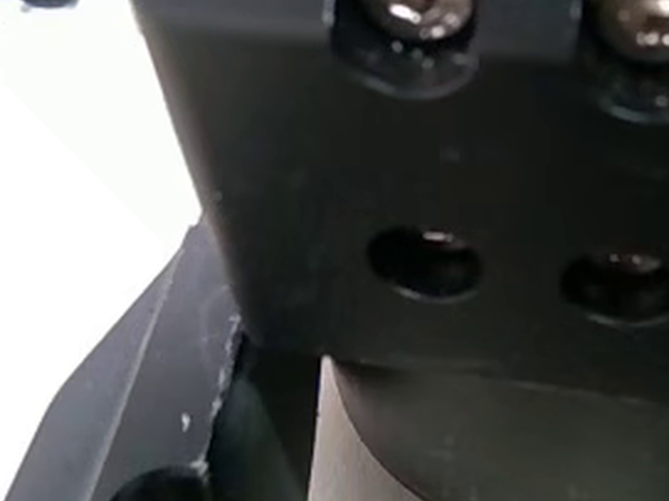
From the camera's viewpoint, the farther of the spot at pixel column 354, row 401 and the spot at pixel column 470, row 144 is the spot at pixel column 354, row 401.
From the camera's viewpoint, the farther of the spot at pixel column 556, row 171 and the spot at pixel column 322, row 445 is the spot at pixel column 322, row 445.
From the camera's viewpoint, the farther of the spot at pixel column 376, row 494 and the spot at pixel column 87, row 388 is the spot at pixel column 376, row 494.
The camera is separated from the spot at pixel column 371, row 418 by 3 inches.
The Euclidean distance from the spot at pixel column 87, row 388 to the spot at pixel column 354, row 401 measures 1 inch.
